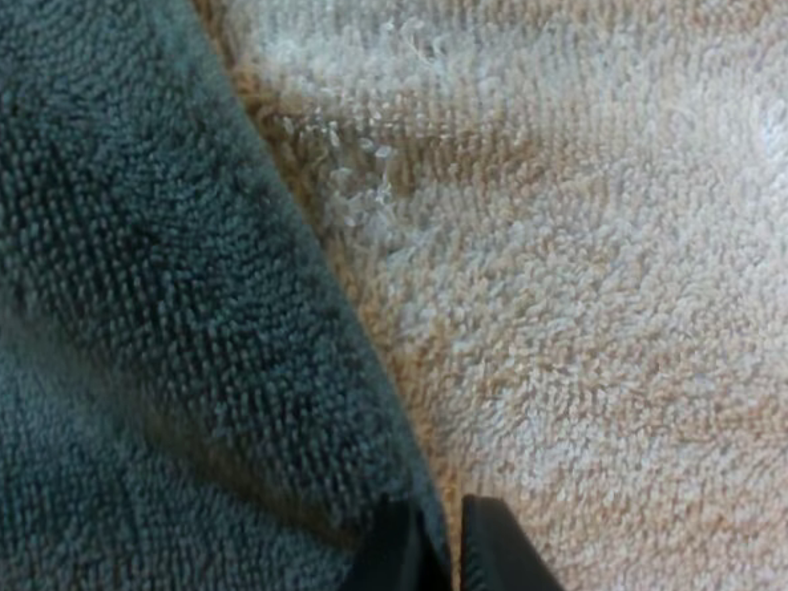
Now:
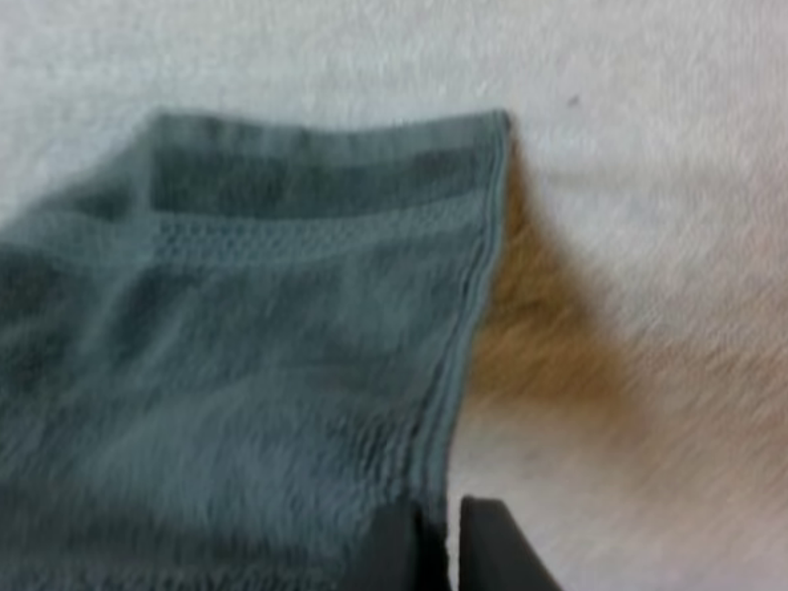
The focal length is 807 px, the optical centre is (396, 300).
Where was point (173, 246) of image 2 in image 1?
out of view
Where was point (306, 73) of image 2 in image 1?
out of view
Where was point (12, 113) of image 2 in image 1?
out of view
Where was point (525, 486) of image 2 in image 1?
out of view
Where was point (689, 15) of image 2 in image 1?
out of view
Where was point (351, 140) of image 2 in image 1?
out of view
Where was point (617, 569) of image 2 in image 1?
out of view
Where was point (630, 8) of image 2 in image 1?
out of view
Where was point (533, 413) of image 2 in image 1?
out of view
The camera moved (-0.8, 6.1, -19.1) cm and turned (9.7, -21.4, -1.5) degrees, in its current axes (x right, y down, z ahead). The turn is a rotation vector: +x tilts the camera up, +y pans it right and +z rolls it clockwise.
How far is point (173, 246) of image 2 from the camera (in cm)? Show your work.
In image 1: out of view, so can't triangulate
Depth by eye ≈ 37.4 cm
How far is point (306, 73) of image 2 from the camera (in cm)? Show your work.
In image 1: out of view, so can't triangulate
Depth by eye ≈ 37.5 cm
